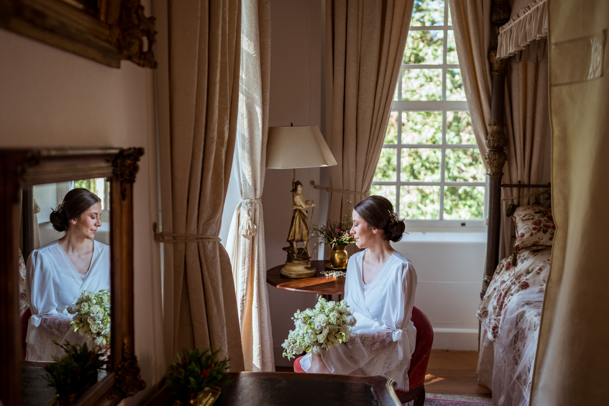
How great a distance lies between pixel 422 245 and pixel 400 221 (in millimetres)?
1435

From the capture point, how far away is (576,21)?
4.99 feet

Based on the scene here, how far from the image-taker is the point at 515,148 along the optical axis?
345cm

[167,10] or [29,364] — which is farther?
[167,10]

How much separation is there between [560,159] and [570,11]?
501 millimetres

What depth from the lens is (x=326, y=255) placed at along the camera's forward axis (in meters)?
3.58

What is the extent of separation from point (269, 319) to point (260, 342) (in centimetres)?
18

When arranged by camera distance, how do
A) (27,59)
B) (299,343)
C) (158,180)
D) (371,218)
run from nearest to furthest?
(27,59) → (158,180) → (299,343) → (371,218)

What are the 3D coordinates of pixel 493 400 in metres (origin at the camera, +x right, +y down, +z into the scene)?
(1.19, 1.25, 2.84)

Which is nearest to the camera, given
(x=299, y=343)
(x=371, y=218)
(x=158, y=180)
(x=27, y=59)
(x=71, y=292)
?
(x=27, y=59)

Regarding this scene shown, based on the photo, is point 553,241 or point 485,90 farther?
point 485,90

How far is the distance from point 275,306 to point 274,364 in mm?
440

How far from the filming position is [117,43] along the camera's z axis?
1.03 meters

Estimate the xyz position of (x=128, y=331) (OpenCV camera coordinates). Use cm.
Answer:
(-46, 33, 117)

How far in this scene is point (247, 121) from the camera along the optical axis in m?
2.66

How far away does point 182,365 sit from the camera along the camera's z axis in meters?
1.26

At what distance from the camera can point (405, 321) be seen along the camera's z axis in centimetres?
221

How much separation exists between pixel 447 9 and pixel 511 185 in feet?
5.02

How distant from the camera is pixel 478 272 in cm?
380

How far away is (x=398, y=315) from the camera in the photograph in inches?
86.5

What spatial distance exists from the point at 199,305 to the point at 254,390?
0.39 meters

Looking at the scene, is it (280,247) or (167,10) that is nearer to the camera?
(167,10)

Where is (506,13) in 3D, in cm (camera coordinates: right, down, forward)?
(148, -139, 329)
